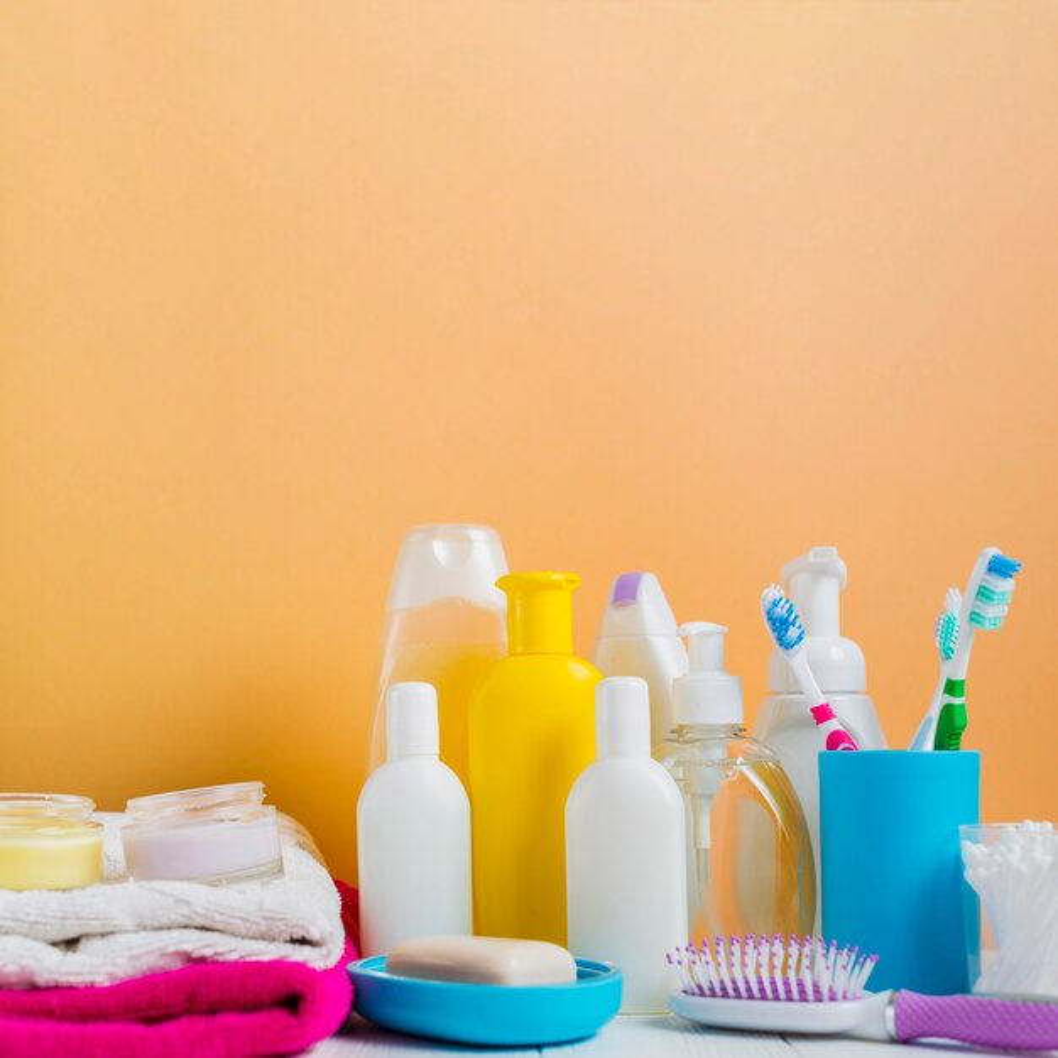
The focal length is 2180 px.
Is the width of the yellow shampoo bottle @ (528,759) above 90 millimeters? Format: JSON
=> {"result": false}
Is the blue plastic cup @ (899,862)'s width under 100 millimeters? Format: JSON
=> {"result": true}
the blue soap dish @ (487,1006) or the yellow shampoo bottle @ (528,759) nearer to camera
Format: JSON
=> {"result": "blue soap dish"}
So how long's the yellow shampoo bottle @ (528,759)? Give it in millimeters. Format: JSON
=> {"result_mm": 178}
Please give distance of the blue plastic cup @ (899,862) from the yellow shampoo bottle @ (528,759). Give it in millimeters. Format: JSON
=> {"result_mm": 186}
